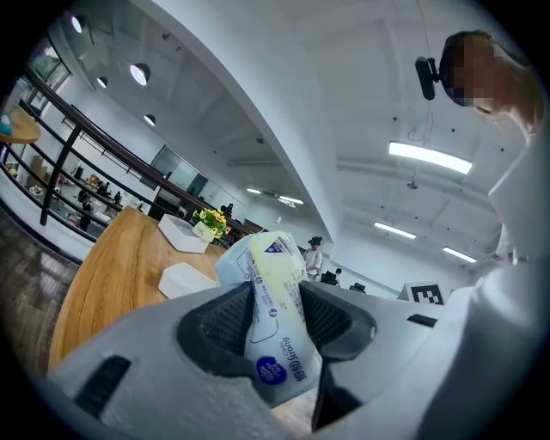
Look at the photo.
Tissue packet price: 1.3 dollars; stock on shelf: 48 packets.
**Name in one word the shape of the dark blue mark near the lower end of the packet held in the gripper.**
Round

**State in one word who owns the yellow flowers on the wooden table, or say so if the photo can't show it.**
Unknown

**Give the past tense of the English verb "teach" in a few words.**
It is "taught".

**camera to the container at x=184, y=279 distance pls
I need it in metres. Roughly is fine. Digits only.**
0.3

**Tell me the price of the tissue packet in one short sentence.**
The tissue packet costs 1.3 dollars.

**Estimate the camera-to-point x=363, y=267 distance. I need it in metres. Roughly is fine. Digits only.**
4.0

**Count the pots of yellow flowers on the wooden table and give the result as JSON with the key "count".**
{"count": 1}

